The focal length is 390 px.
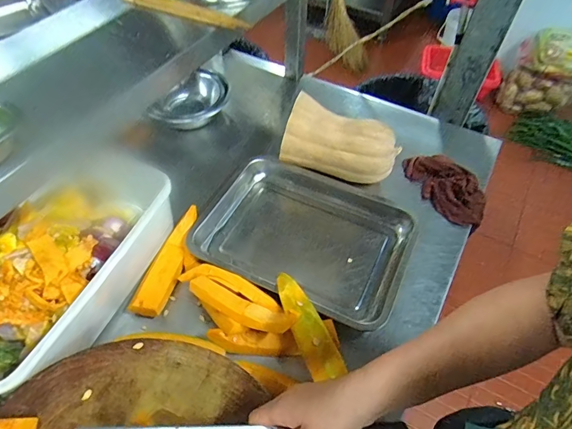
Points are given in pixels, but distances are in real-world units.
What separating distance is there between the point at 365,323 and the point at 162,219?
378mm

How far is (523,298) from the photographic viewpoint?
0.367 metres

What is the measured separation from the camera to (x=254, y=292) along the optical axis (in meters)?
0.596

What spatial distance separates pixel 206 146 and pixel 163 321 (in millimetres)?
475

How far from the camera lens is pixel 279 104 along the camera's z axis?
3.351ft

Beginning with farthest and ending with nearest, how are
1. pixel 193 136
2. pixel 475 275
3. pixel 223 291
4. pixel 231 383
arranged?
1. pixel 475 275
2. pixel 193 136
3. pixel 223 291
4. pixel 231 383

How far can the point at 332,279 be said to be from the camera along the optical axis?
0.668m

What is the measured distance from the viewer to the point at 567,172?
2325 millimetres

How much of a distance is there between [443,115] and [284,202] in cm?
56.0

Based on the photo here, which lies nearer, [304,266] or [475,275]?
[304,266]

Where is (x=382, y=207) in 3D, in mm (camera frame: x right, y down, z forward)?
(182, -12, 745)

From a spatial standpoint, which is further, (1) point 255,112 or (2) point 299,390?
(1) point 255,112

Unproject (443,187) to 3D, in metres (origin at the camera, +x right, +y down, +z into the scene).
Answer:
(0.320, -0.054, 0.801)

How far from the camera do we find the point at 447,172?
0.814 meters

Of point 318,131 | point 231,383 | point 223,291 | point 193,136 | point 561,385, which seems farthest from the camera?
point 193,136

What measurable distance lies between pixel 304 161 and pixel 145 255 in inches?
13.68

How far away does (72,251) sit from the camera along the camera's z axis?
1.940 ft

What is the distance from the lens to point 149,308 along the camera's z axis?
0.596 metres

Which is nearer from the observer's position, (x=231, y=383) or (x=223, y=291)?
(x=231, y=383)

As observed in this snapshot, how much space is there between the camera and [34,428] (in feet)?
1.327

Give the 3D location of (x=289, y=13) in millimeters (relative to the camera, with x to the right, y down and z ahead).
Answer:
(8, -472, 938)

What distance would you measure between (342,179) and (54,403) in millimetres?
593

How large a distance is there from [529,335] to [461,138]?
0.689 m
